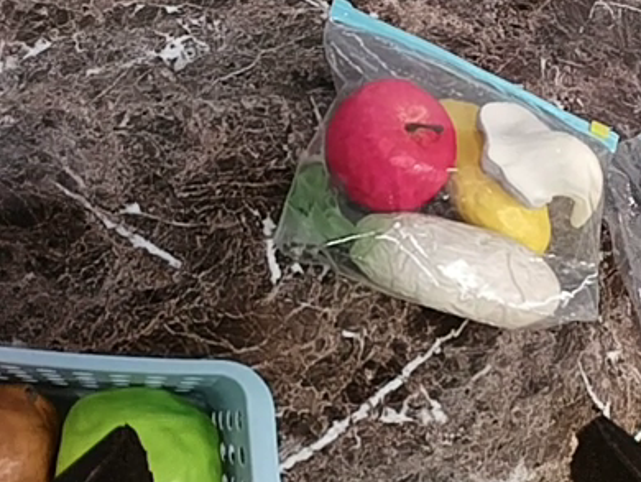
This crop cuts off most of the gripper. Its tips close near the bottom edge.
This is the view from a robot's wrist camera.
The depth of the blue zipper strip at x=344, y=13 is 364 millimetres.
The red fruit at x=391, y=134 sits 223 millimetres from the gripper's fingertips.
For alignment with the yellow fruit at x=484, y=203, the direction of travel is right.
In my own camera frame, to point at the blue zipper strip at x=344, y=13 I have to go up.
